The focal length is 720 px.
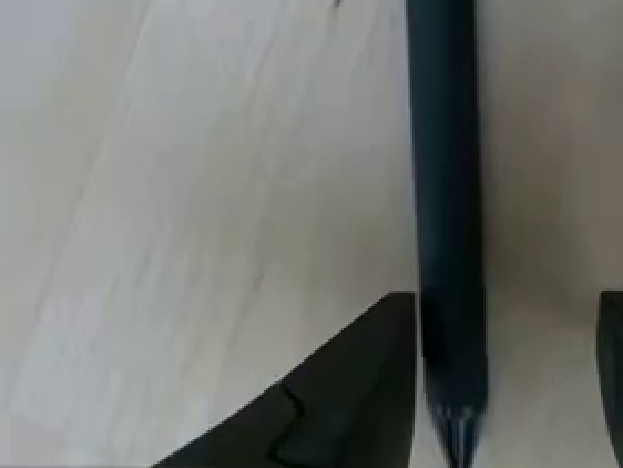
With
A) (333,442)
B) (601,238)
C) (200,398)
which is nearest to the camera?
(333,442)

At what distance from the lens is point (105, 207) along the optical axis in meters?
0.122

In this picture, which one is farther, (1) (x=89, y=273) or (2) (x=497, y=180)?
(1) (x=89, y=273)

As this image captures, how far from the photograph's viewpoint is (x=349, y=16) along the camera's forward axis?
0.348 feet

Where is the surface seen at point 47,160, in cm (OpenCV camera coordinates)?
(-4.2, -1.2, 12.3)

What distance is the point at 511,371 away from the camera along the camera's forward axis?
10.9cm

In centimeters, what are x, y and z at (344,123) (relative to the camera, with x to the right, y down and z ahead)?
(0.5, -1.7, 10.9)

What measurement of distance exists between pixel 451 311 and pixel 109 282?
0.056 metres

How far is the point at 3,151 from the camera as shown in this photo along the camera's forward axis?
0.410 feet

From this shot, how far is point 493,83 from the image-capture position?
0.335ft

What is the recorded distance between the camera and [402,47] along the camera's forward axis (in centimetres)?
10.5

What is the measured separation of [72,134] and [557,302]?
0.266ft

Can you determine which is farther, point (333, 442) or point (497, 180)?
point (497, 180)

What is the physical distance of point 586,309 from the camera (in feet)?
0.343

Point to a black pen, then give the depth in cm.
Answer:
(440,123), 10.2 cm

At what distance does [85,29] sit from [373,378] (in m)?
0.074

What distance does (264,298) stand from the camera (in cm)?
11.8

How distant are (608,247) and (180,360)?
71mm
